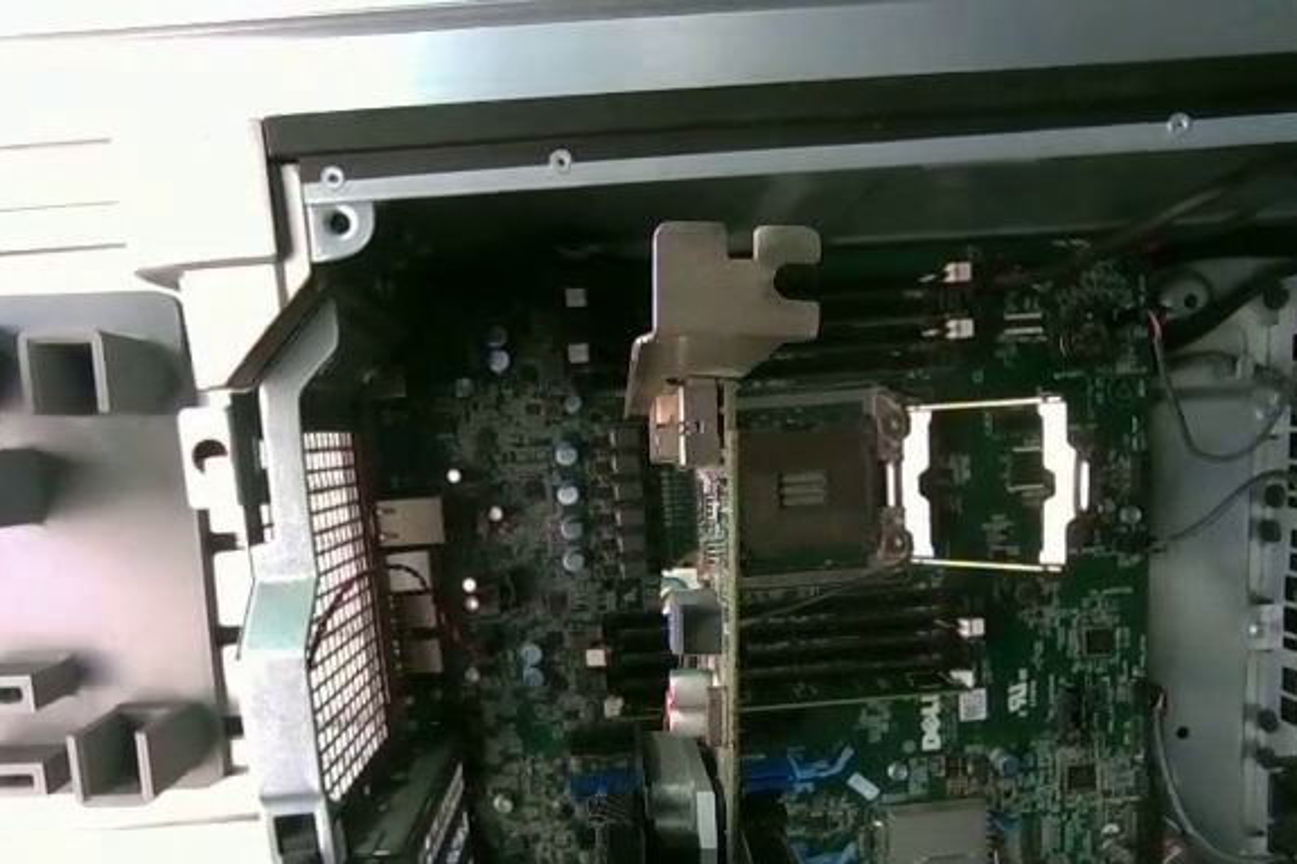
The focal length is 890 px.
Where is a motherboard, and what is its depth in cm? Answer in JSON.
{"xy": [925, 529], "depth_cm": 34.5}
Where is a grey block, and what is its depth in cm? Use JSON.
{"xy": [7, 768], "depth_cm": 35.1}
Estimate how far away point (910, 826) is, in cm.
37.0
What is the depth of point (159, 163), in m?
0.19
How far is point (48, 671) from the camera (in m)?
0.36
